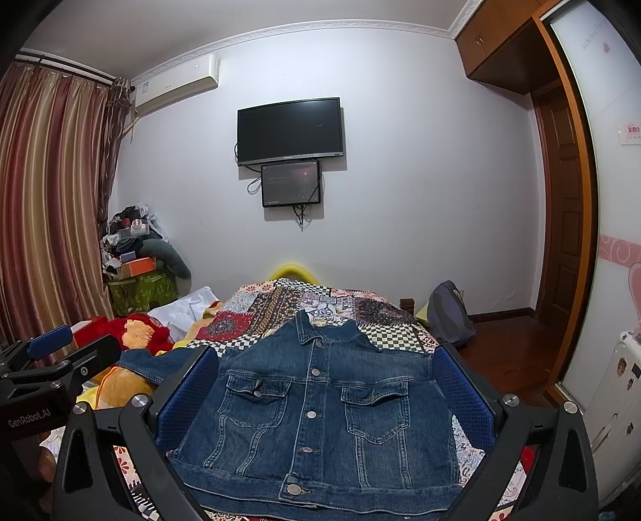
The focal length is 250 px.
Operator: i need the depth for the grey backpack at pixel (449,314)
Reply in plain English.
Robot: The depth of the grey backpack at pixel (449,314) is 1.52 m.
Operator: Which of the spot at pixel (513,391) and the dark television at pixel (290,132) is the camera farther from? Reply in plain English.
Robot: In this photo, of the spot at pixel (513,391) and the dark television at pixel (290,132), the more distant one is the dark television at pixel (290,132).
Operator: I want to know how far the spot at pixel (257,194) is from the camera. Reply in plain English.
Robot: From where the picture was taken, the spot at pixel (257,194) is about 1.74 m away.
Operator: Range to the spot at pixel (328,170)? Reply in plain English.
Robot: The range from the camera to the spot at pixel (328,170) is 1.67 m.
